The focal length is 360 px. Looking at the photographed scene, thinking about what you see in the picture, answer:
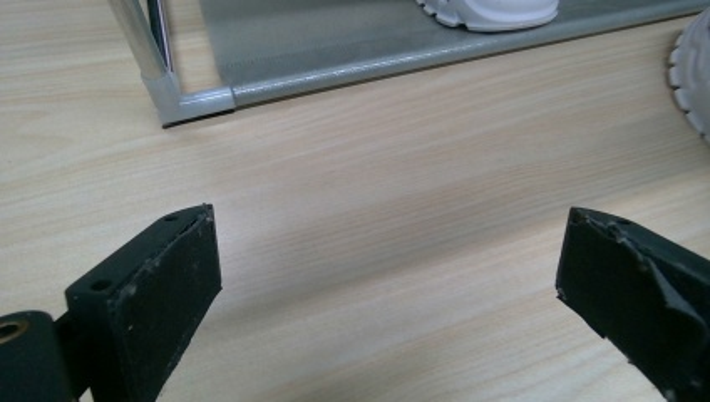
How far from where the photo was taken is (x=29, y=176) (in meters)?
0.159

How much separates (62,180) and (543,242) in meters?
0.214

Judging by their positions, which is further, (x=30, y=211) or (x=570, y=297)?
(x=30, y=211)

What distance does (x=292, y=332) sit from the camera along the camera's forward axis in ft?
0.439

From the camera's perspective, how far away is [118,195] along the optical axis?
15.7 cm

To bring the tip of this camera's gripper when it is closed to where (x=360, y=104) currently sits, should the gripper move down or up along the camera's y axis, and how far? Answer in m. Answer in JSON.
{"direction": "up", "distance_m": 0.059}

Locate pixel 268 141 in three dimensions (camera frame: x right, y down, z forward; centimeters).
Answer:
(-4.2, -2.9, 17.7)

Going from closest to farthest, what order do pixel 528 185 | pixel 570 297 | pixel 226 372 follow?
pixel 570 297 → pixel 226 372 → pixel 528 185

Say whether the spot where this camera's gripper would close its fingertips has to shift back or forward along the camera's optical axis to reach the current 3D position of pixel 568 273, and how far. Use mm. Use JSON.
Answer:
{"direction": "back", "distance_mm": 27}

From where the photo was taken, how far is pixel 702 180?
18.4 centimetres

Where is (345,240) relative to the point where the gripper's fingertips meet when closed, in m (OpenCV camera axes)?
(-0.014, 0.009, 0.040)

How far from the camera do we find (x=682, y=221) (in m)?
0.170

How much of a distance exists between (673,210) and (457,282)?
0.388ft

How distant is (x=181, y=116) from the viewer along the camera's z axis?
0.174 meters

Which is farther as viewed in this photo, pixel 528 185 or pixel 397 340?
pixel 528 185

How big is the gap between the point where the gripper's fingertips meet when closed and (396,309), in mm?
44

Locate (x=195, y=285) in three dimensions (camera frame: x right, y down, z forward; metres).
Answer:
(-0.036, 0.019, 0.081)

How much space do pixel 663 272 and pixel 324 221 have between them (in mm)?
115

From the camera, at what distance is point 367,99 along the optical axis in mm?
195

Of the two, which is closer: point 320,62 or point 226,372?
point 226,372

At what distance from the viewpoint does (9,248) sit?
14.2 cm

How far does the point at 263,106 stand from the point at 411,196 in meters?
0.089

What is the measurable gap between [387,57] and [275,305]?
0.141 m

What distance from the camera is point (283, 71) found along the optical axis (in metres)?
0.191

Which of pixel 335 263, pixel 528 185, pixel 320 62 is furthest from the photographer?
pixel 320 62

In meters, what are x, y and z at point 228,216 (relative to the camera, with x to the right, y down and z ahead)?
(-0.054, 0.007, 0.156)

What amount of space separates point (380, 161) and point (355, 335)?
0.081m
